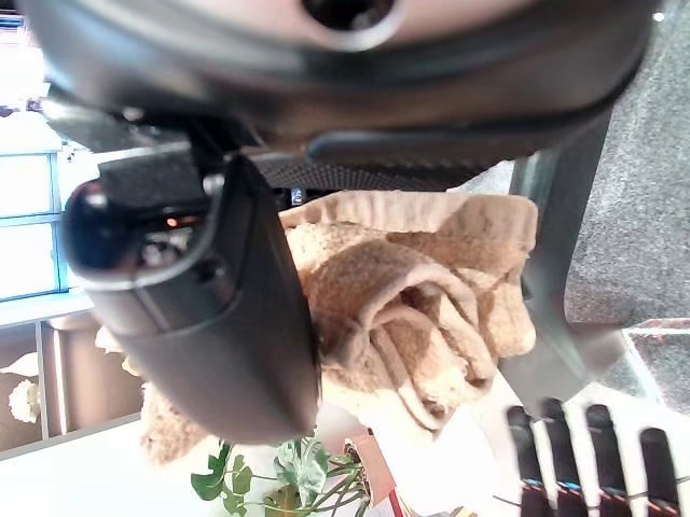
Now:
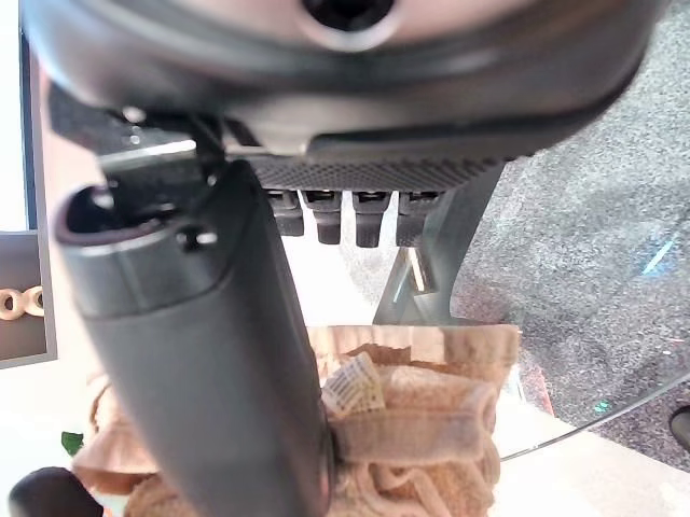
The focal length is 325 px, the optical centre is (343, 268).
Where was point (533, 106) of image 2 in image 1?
on the gripper
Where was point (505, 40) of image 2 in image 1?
on the gripper
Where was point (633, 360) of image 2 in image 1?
out of view
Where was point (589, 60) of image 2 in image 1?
on the gripper
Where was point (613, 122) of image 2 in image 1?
out of view
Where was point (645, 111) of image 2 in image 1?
out of view
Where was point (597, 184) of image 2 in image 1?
out of view
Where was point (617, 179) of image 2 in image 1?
out of view
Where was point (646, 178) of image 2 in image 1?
out of view
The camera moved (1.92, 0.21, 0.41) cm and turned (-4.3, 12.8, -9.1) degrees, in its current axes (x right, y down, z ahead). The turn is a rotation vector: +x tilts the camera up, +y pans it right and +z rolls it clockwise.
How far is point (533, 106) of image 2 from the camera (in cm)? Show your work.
Match in image 1: it moves with the camera, so can't triangulate
Estimated depth ≈ 5.2 cm
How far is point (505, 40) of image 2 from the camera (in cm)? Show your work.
Match in image 1: it moves with the camera, so can't triangulate
Estimated depth ≈ 4.5 cm
